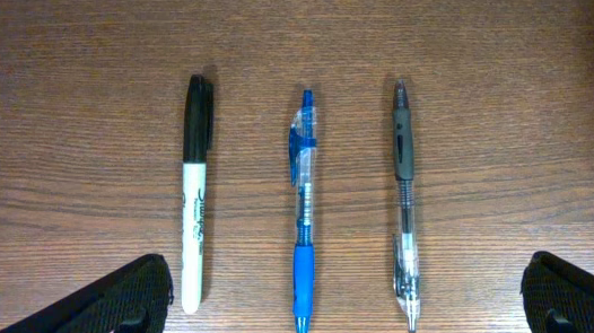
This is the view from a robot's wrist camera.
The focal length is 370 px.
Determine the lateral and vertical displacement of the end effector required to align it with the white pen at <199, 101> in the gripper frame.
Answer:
Shift 8.6 cm left and 0.2 cm up.
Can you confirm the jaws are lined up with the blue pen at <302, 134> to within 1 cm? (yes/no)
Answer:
no
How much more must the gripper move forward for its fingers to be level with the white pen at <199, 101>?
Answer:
12.6 cm along the approach axis.
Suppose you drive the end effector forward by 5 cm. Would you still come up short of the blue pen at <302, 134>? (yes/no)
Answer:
yes
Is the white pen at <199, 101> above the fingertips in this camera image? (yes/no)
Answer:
Yes.
